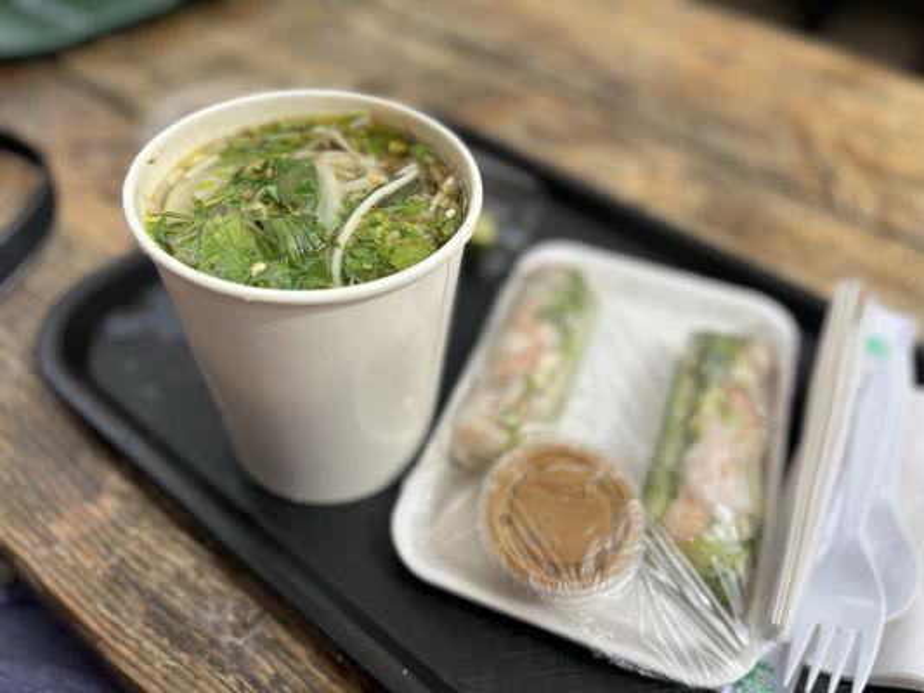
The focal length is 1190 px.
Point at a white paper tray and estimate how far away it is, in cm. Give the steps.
Location: (597, 421)
Endpoints: (500, 608), (690, 276)
Apparent size = sqrt((690 - 500)**2 + (608 - 276)**2) = 383 px
Actual size ~ 16.1 cm
Depth = focal length * actual size / apparent size = 1190 * 16.1 / 383 = 50.0 cm
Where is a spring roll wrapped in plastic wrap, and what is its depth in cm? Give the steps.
Location: (715, 458)
Endpoints: (711, 589), (722, 336)
Apparent size = sqrt((722 - 711)**2 + (589 - 336)**2) = 253 px
Actual size ~ 9.7 cm
Depth = focal length * actual size / apparent size = 1190 * 9.7 / 253 = 45.6 cm
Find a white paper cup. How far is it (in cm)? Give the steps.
Location: (318, 343)
Endpoints: (248, 97), (363, 496)
Apparent size = sqrt((363 - 248)**2 + (496 - 97)**2) = 415 px
Actual size ~ 14.5 cm
Depth = focal length * actual size / apparent size = 1190 * 14.5 / 415 = 41.6 cm
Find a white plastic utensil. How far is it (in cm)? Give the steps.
Location: (883, 506)
Endpoints: (890, 312), (893, 617)
Apparent size = sqrt((893 - 890)**2 + (617 - 312)**2) = 305 px
Actual size ~ 11.8 cm
Depth = focal length * actual size / apparent size = 1190 * 11.8 / 305 = 46.0 cm
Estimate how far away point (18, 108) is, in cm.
65.4
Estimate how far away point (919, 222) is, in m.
0.601
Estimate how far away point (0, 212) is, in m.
0.581
